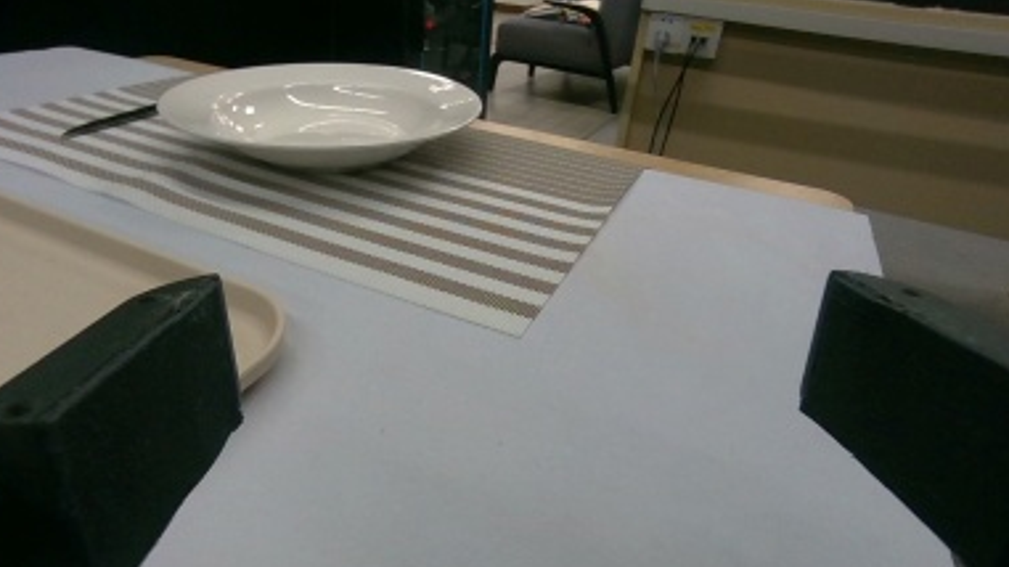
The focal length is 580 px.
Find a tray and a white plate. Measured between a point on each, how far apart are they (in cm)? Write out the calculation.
Tray: pixel (25, 274), depth ~ 25.0 cm
White plate: pixel (308, 115), depth ~ 45.0 cm
Difference in the image plane ~ 15.0 cm
Depth difference = 45.0 - 25.0 = 20.0 cm
Straight-line distance = sqrt(difference in the image plane**2 + depth difference**2) = sqrt(15.0**2 + 20.0**2) = 25.0 cm
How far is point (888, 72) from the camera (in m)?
1.306
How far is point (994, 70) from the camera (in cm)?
123.7
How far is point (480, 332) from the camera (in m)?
0.241
